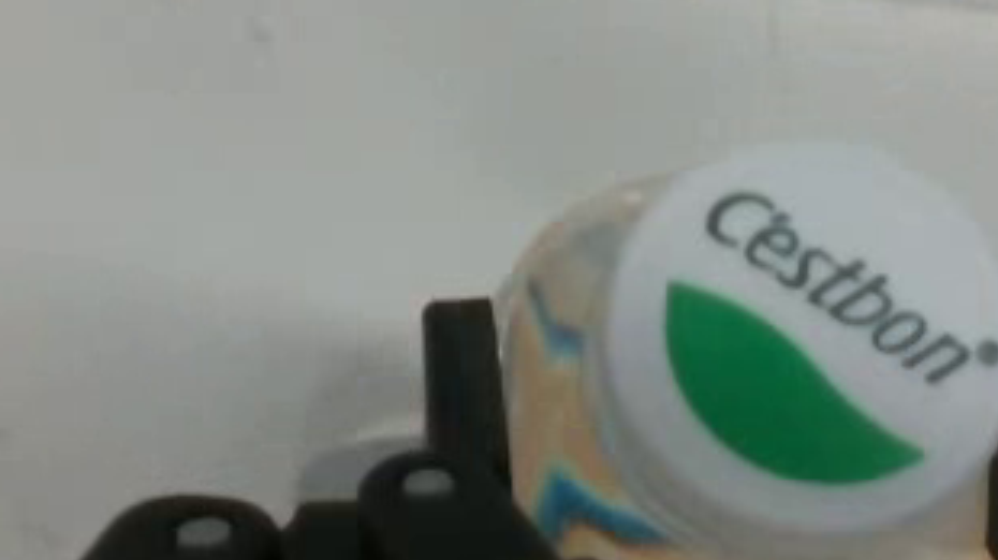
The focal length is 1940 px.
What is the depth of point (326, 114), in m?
0.475
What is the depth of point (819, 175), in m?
0.173
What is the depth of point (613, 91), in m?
0.468
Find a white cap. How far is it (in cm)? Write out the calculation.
Pixel: (812, 329)
Endpoints: (797, 145), (817, 537)
Size in pixels = sqrt((817 - 797)^2 + (537 - 145)^2) = 393 px
True size: about 3.5 cm
Depth = focal length * true size / size in pixels = 1940 * 3.5 / 393 = 17.3 cm
